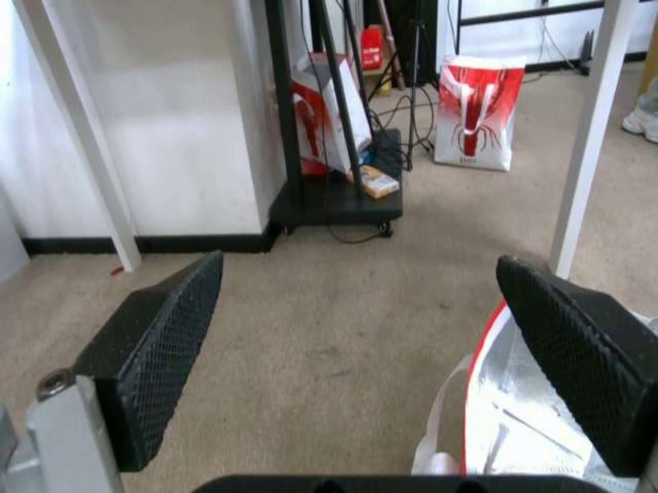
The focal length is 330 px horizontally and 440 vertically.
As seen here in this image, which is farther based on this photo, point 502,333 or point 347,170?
point 347,170

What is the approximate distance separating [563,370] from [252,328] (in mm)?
744

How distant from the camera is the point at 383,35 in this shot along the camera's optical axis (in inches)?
97.97

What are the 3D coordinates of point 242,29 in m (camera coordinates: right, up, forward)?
(-0.226, 0.429, 0.868)

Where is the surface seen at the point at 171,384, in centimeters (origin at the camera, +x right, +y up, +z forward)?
(-4.0, -2.6, 8.4)

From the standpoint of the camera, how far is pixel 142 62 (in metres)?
0.857

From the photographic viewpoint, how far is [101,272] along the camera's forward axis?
3.427 feet

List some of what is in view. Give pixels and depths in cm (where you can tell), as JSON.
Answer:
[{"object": "separate white bag", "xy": [480, 114], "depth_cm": 120.8}, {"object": "white strap handle", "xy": [439, 410]}]

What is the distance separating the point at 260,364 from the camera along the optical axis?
69.8 centimetres

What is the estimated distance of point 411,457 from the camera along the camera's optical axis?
52.5cm

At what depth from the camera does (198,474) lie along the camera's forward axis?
53.6 cm

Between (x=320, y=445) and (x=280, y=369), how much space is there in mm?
165

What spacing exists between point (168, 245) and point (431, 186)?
3.035 ft

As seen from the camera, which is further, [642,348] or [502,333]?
[502,333]

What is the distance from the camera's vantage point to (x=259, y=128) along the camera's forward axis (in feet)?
3.207

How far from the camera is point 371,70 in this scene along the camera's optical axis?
7.645ft

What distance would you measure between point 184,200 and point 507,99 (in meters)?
1.118

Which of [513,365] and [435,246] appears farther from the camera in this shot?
[435,246]
